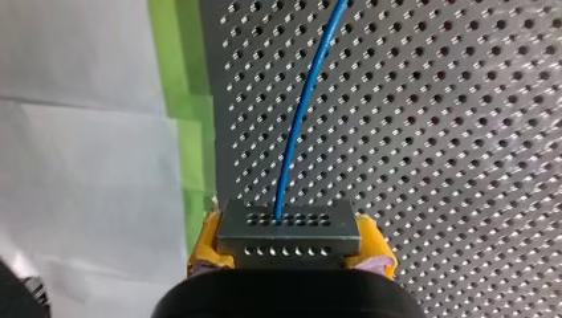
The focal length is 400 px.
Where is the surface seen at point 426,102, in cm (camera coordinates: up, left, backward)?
(6.0, -12.8, -35.7)

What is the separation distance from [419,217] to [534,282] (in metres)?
0.14

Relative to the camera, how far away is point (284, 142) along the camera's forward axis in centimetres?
40.2

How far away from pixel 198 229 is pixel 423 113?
0.28 m

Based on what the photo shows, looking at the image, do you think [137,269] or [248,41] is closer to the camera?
[248,41]

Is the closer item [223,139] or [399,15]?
[399,15]

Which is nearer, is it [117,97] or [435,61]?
[435,61]

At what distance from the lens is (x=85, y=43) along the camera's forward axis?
407 mm

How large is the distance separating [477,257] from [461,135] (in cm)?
13.8

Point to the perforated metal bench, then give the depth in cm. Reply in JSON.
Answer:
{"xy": [431, 133], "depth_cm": 36.8}

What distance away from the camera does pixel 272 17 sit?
1.162 feet

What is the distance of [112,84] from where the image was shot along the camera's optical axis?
0.42m

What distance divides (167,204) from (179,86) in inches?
5.81

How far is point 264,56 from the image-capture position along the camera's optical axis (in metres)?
0.37

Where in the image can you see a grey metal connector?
(289, 229)

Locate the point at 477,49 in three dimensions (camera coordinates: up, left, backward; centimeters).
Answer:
(9.9, -16.1, -33.0)

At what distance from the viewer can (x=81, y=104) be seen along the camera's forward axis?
44.2 centimetres

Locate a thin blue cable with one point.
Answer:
(301, 113)

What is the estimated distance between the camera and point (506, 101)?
0.34m

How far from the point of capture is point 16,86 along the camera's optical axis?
1.506 feet
